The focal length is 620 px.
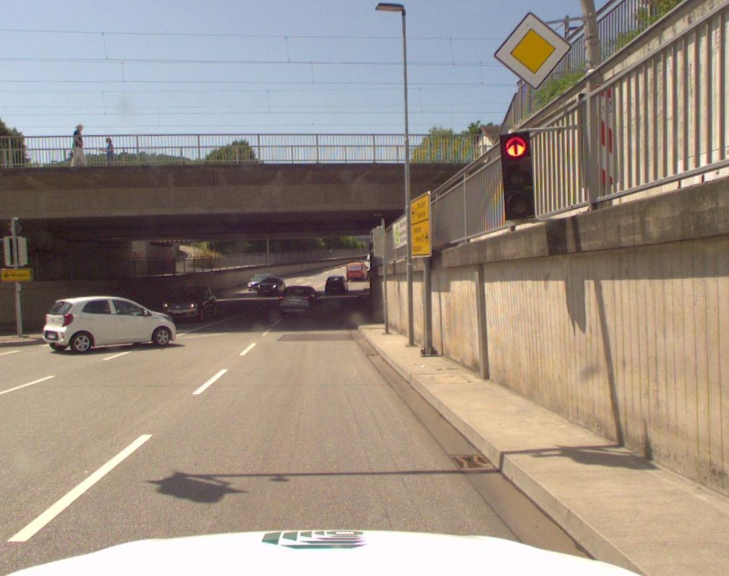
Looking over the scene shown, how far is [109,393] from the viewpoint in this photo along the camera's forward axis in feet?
31.4

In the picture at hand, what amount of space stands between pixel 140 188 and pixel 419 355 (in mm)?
17638

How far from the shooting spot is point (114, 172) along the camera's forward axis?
23.4 m

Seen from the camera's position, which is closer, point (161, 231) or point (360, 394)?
point (360, 394)

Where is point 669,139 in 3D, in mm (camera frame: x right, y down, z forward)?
(2210, -1074, 4840)

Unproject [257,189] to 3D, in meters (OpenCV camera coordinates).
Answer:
(-4.90, -4.35, 27.44)

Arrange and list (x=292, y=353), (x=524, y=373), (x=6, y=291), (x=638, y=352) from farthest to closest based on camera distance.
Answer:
(x=6, y=291) > (x=292, y=353) > (x=524, y=373) > (x=638, y=352)

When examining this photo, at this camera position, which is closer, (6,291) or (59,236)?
(6,291)

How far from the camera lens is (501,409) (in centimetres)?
753

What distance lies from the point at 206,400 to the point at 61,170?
58.5ft

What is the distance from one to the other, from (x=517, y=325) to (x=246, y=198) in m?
20.8

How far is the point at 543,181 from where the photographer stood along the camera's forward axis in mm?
7444

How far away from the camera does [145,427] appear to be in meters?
7.01

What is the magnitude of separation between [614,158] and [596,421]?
2639 mm

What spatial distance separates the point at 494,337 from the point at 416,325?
7.14 m

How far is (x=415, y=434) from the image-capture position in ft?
22.8

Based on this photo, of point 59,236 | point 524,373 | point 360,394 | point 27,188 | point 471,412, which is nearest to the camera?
point 471,412

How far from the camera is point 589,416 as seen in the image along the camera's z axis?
6322 mm

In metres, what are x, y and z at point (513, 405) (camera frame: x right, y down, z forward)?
(1.74, 1.40, 7.67)

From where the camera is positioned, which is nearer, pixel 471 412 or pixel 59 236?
pixel 471 412

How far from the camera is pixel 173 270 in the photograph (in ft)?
147

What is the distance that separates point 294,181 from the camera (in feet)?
88.0

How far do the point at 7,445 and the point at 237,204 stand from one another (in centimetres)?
2176
